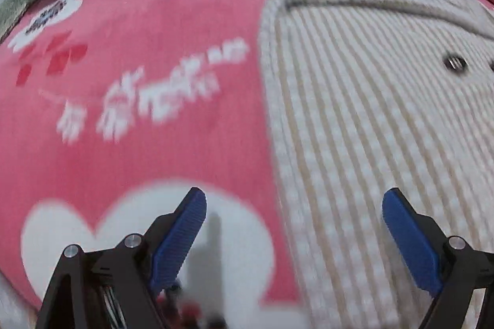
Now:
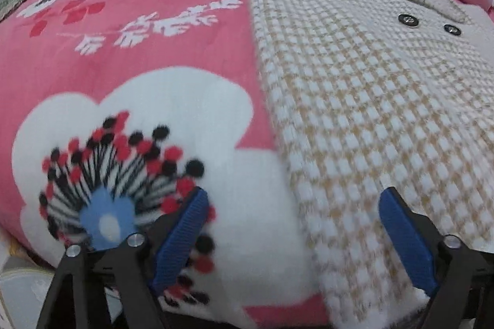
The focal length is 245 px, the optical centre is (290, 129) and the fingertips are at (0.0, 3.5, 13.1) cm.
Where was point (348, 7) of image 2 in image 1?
[385, 52]
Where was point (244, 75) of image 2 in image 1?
[259, 196]
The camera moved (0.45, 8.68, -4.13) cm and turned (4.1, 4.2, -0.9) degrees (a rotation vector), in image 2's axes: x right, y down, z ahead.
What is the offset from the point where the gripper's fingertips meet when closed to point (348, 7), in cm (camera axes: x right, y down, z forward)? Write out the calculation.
Same point in image 1: (385, 52)
Lens distortion: too large to triangulate
Depth by eye: about 24.6 cm
Right of the camera: about 6.5 cm
Down from the camera: about -13.7 cm
Offset = (right, down, depth) - fingertips = (6.5, -13.7, 24.6) - (0.0, 3.5, 13.1) = (6.5, -17.2, 11.5) cm
Would the fingertips close on that exact spot? no
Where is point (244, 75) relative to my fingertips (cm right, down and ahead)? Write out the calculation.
Same point in image 1: (259, 196)
Lens distortion: small
Without the rotation = (259, 196) rotated by (-4.1, -4.2, 0.9) degrees = (238, 216)
Shift in y = 216 - 75 = 141 px
Pixels from centre = 216 - 129 = 87 px
Depth = (focal length * move down - pixels from centre * move ahead) / shift = (245 * 8.68 - 87 * (-4.13)) / 141 = (2126.6 - (-359.31)) / 141 = 2485.91 / 141 = 17.6 cm
Right of the camera = (x - centre x) * depth / focal length = (244 - 290) * 17.6 / 245 = -3.3 cm
Down from the camera = (y - centre y) * depth / focal length = (75 - 129) * 17.6 / 245 = -3.9 cm
Offset = (right, down, depth) - fingertips = (-3.3, -3.9, 17.6) - (0.0, 3.5, 13.1) = (-3.3, -7.4, 4.5) cm
Would the fingertips close on that exact spot? no
